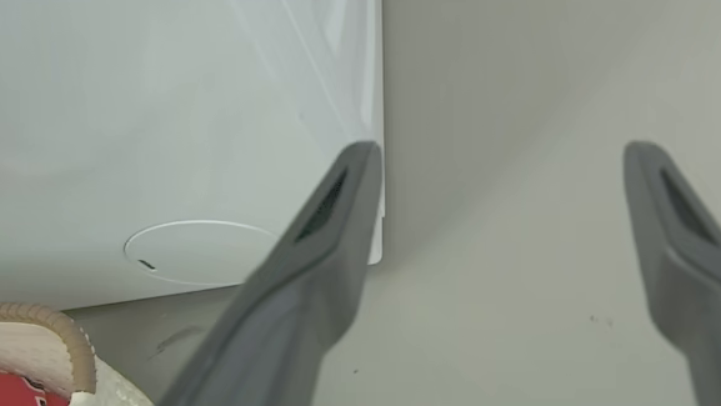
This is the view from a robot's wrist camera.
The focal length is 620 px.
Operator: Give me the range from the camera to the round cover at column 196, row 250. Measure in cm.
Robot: 49.0 centimeters
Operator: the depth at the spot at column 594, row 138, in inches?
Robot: 22.1 inches
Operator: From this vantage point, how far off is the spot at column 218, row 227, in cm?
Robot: 46.1 centimeters
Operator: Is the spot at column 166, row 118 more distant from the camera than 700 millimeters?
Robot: no
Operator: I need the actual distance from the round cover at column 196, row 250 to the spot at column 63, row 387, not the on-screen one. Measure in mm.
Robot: 144 millimeters
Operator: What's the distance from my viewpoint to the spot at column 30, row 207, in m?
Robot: 0.433 meters
